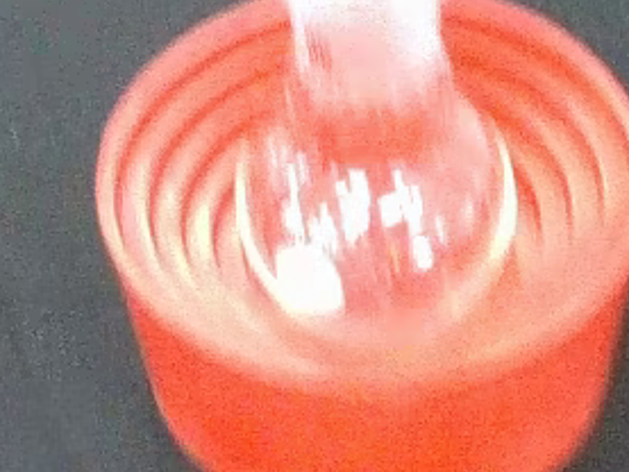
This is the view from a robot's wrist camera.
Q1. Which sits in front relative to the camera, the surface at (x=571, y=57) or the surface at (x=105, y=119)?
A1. surface at (x=571, y=57)

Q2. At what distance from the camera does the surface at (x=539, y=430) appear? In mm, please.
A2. 238

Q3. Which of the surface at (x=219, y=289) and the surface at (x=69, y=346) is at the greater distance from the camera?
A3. surface at (x=69, y=346)

